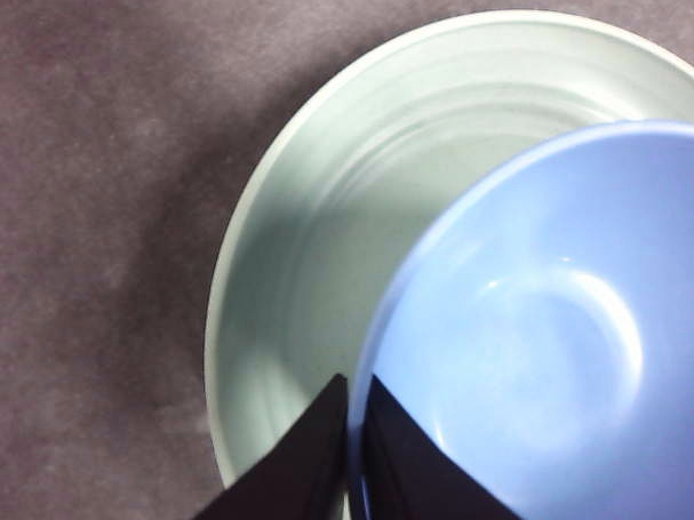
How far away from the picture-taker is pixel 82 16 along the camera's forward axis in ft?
0.531

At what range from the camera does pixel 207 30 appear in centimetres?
16.8

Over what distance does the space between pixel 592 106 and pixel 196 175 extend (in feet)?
0.430

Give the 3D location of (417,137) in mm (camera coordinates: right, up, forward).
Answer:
(23, 39, 167)

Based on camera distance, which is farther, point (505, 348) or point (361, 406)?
point (505, 348)

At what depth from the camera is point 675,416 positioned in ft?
0.511

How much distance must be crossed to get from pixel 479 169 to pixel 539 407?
0.256 ft

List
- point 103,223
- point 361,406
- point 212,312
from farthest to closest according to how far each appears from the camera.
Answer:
point 103,223, point 212,312, point 361,406

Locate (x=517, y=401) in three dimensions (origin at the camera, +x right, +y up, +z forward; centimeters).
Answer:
(5.2, -4.3, 15.8)

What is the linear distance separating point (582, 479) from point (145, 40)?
0.191m

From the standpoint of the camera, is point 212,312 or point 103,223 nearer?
point 212,312

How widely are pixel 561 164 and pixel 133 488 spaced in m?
0.144

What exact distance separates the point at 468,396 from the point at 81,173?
13.3cm

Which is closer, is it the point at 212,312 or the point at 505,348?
the point at 212,312

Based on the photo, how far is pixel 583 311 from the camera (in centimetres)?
15.9

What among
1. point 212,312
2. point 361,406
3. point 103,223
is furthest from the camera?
point 103,223

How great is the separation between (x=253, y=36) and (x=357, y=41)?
0.034 metres

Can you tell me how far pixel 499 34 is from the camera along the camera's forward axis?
15.8cm

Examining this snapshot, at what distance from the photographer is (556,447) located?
0.158 meters

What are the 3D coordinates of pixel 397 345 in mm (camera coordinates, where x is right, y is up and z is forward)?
(14, -23, 141)

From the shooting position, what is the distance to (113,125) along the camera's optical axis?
160 mm

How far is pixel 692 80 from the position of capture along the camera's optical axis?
0.540 feet

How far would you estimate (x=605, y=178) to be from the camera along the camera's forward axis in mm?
128
